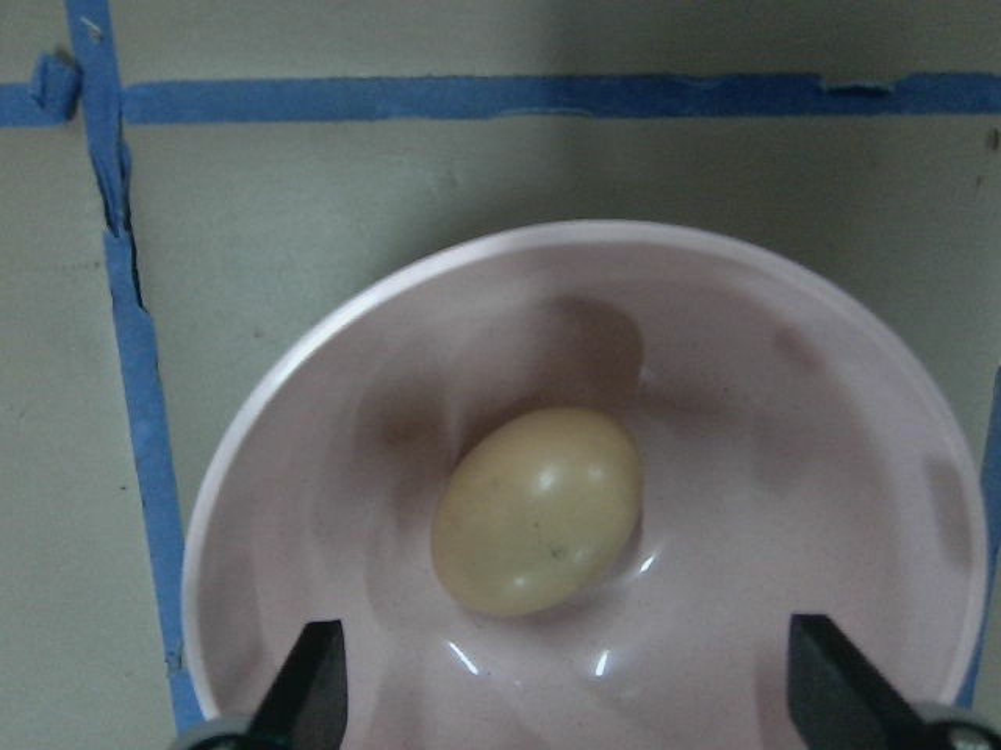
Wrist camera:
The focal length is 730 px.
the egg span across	5.6 centimeters
